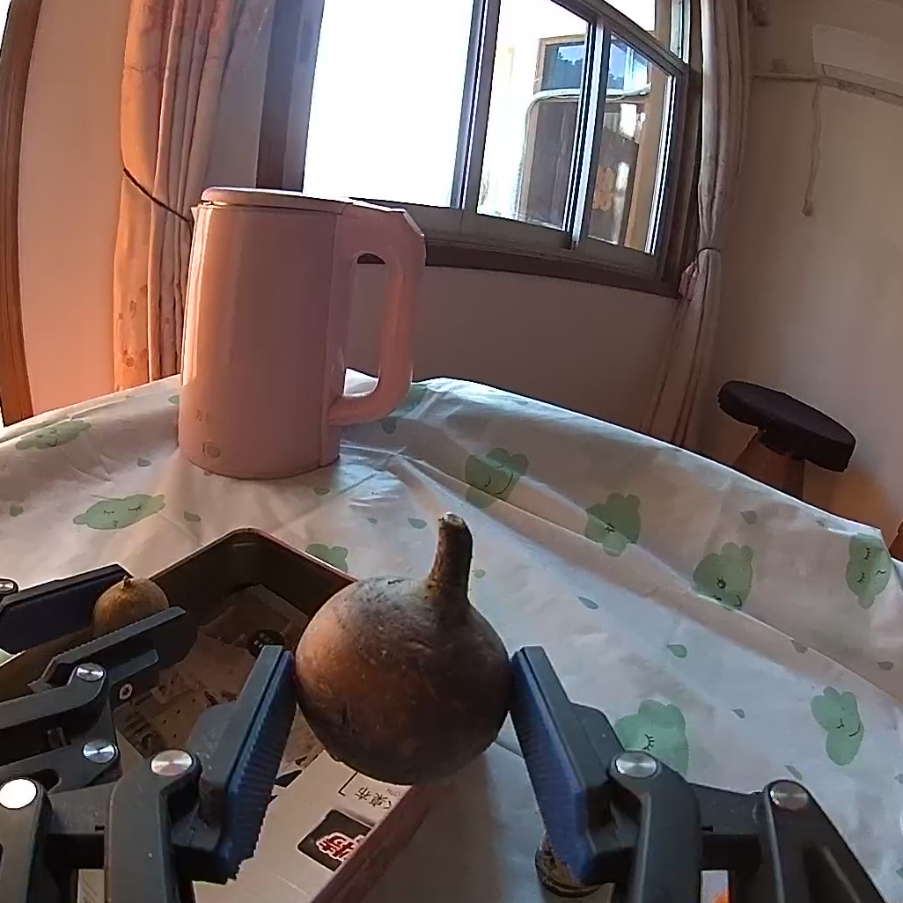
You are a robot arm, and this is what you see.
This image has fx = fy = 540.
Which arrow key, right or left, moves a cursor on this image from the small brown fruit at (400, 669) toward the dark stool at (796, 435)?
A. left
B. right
B

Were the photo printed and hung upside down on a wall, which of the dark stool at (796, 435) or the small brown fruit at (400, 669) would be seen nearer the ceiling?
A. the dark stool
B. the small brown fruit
B

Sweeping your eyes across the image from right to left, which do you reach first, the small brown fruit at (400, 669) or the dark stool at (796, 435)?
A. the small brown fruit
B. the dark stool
B

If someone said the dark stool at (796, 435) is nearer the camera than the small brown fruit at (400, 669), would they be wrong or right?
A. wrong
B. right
A

